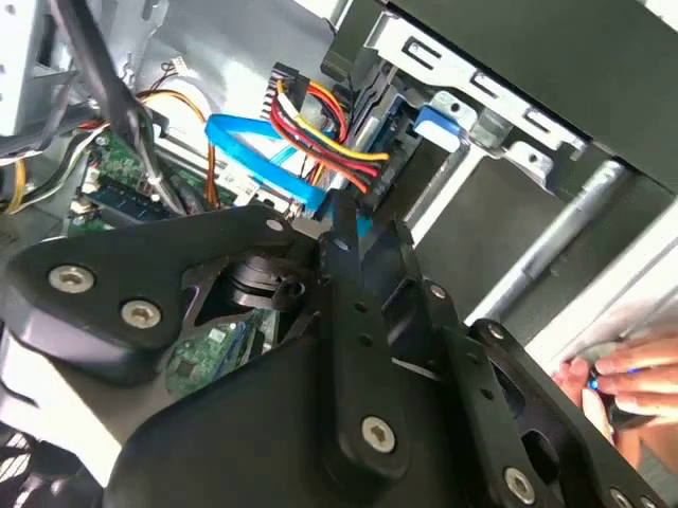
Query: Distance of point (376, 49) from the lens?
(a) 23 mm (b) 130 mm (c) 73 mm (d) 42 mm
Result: (b)
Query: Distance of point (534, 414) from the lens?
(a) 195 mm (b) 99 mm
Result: (b)
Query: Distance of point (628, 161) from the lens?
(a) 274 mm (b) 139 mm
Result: (b)
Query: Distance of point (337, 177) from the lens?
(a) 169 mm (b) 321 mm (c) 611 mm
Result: (a)
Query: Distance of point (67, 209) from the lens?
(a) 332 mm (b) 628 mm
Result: (a)
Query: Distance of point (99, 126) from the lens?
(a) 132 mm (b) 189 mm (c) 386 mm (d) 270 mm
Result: (d)
